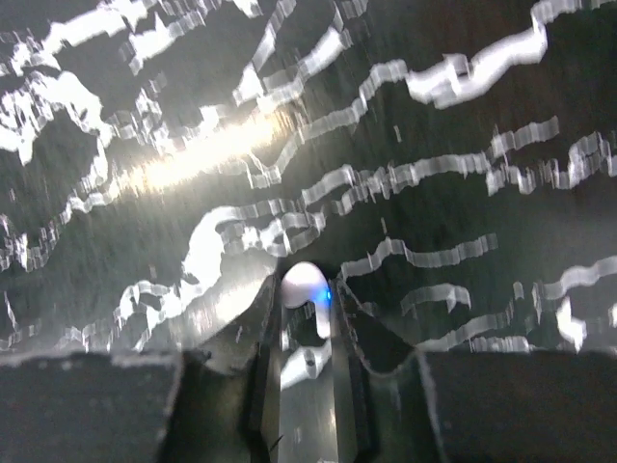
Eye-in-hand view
(1) depth of the spot at column 242, row 328
A rough figure will do. Tell me briefly.
Solution: The depth is 93 millimetres.
(2) what depth is the spot at column 471, row 285 at
A rough figure will do. Tell me briefly.
Solution: It's 152 millimetres away.
(3) What's the depth to the spot at column 300, row 154? A rough figure will do. Tell me briefly.
Solution: That's 149 millimetres.
